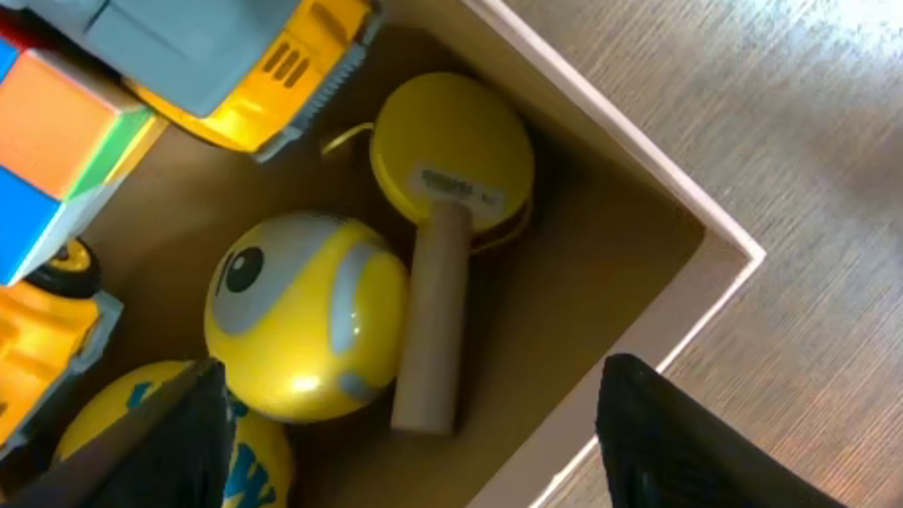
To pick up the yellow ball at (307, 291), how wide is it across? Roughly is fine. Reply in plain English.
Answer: Just about 5 centimeters.
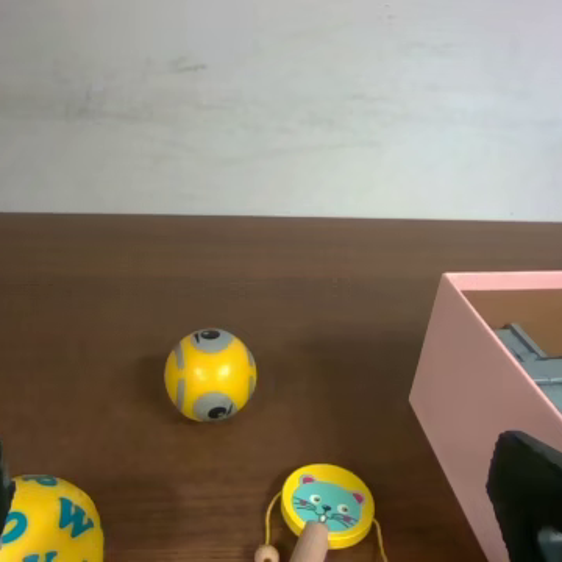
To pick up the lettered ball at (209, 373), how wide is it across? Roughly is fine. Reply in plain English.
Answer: Just about 6 centimeters.
